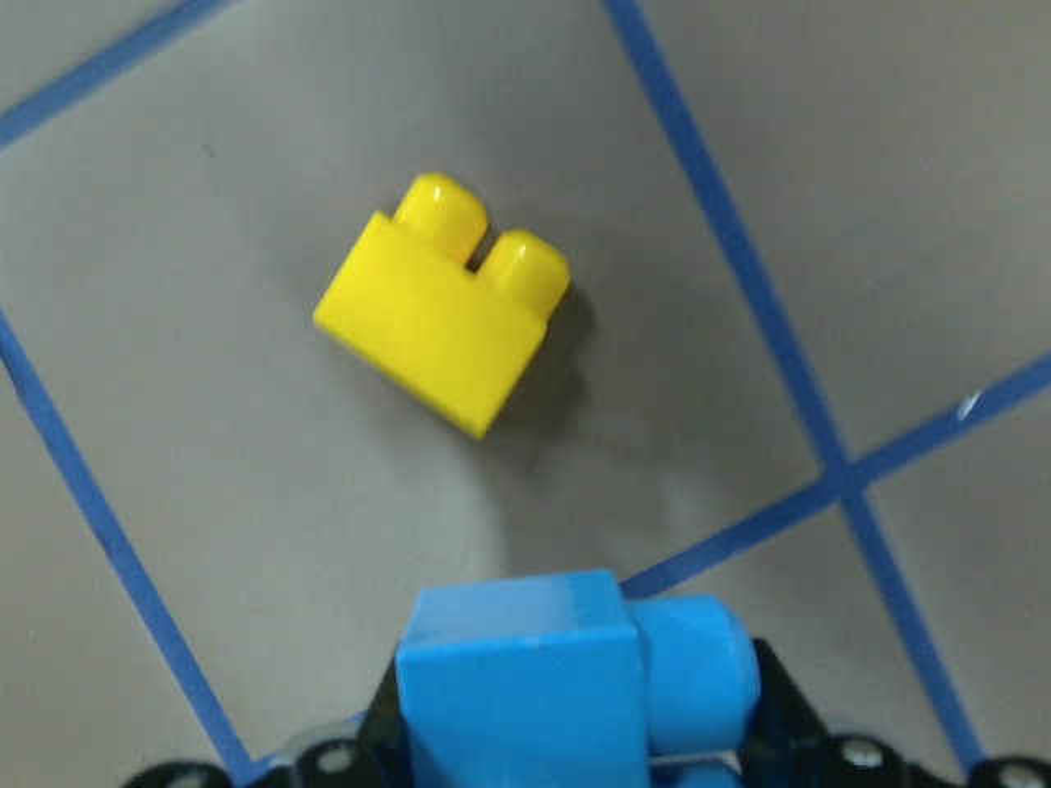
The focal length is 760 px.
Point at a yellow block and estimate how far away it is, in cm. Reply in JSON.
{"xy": [454, 332], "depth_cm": 23.1}
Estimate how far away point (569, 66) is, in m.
0.25
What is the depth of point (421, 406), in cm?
26.5
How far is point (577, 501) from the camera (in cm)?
26.7
